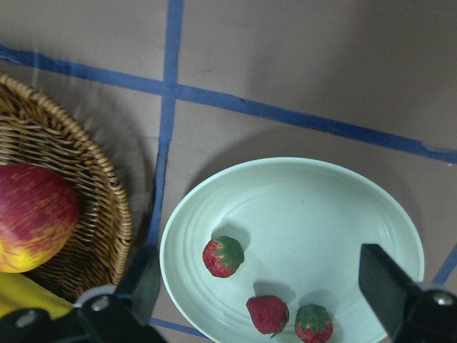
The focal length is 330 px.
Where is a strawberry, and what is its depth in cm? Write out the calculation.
Position in the image: (223, 253)
Edges: (208, 269), (237, 241)
Size in pixels = √((237 - 208)² + (269 - 241)²) = 40 px
Physical size ≈ 3.1 cm
Distance = focal length · physical size / size in pixels = 330 · 3.1 / 40 = 25.6 cm
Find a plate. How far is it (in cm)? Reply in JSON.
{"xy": [300, 214], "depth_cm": 24.8}
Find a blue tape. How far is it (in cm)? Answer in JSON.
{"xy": [446, 266], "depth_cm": 26.2}
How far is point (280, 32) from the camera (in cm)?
20.3
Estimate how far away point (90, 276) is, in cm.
29.4
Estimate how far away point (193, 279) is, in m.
0.283
